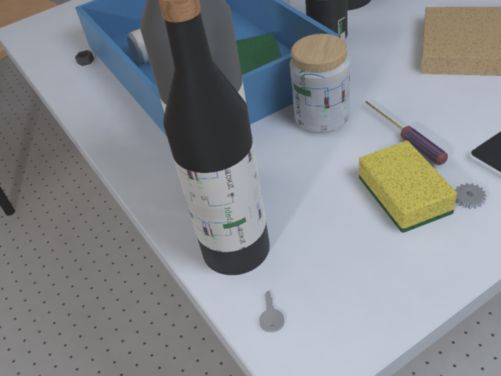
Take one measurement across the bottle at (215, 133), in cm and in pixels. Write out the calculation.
Physical size ≈ 7.3 cm
Opposite edges: (168, 142), (250, 128)
Size in pixels = √((250 − 168)² + (142 − 128)²) = 83 px
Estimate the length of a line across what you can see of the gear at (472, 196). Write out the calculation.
Physical size ≈ 3.2 cm
Opposite edges: (456, 196), (486, 196)
Size in pixels = 486 − 456 = 30 px
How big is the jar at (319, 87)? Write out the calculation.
Physical size ≈ 12.4 cm
Opposite edges: (319, 34), (319, 131)
Size in pixels = 131 − 34 = 97 px
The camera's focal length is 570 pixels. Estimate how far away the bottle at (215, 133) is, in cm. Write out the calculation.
Depth = focal length × physical size / size in pixels = 570 × 7.3 / 83 = 50.1 cm
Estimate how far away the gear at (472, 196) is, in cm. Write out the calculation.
Depth = focal length × physical size / size in pixels = 570 × 3.2 / 30 = 60.8 cm
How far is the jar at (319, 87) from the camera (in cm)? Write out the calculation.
Depth = focal length × physical size / size in pixels = 570 × 12.4 / 97 = 72.9 cm
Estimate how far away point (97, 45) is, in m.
0.94
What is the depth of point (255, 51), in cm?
85.3
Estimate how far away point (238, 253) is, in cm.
58.6
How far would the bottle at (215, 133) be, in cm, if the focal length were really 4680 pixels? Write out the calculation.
Depth = focal length × physical size / size in pixels = 4680 × 7.3 / 83 = 411.6 cm
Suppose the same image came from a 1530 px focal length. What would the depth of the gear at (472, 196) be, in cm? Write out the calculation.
Depth = focal length × physical size / size in pixels = 1530 × 3.2 / 30 = 163.2 cm
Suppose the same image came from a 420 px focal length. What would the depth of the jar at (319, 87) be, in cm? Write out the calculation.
Depth = focal length × physical size / size in pixels = 420 × 12.4 / 97 = 53.7 cm
